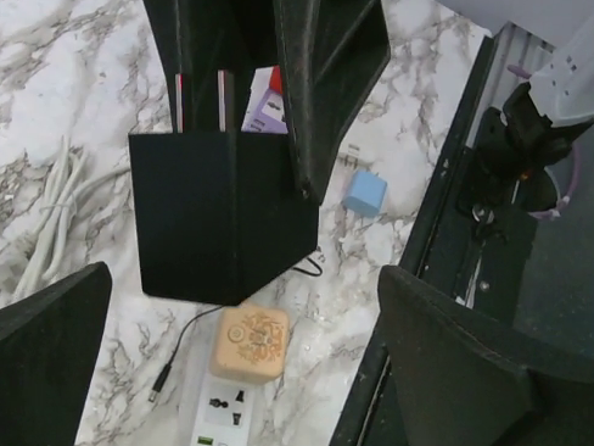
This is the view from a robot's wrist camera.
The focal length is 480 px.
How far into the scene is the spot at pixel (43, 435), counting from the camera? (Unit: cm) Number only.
10.1

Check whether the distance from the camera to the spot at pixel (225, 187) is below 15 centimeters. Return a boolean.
true

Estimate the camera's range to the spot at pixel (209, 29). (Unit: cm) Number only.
16.4

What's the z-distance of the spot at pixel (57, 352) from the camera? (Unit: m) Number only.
0.107

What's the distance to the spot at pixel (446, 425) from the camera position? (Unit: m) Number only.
0.097

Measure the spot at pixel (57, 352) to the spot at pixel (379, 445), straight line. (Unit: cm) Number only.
43.9

